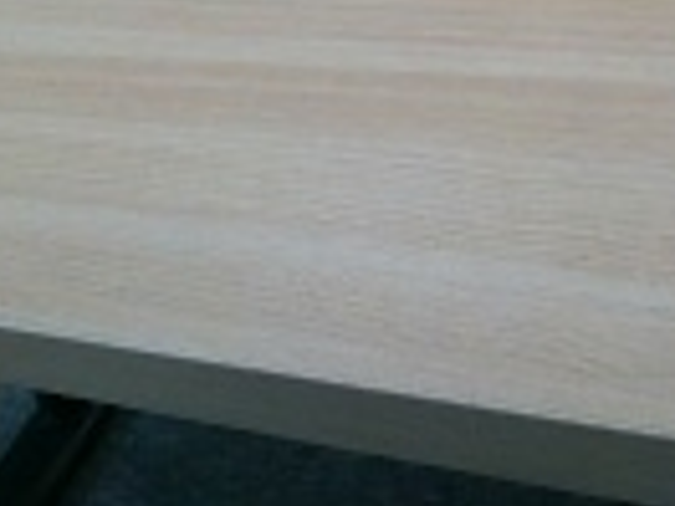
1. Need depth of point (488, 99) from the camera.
Roughly 220 mm.
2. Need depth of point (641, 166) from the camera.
Roughly 195 mm.
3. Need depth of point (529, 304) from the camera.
Roughly 174 mm.
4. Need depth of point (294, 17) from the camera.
Roughly 260 mm.
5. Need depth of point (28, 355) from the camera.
Roughly 193 mm.
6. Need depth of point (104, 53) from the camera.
Roughly 263 mm.
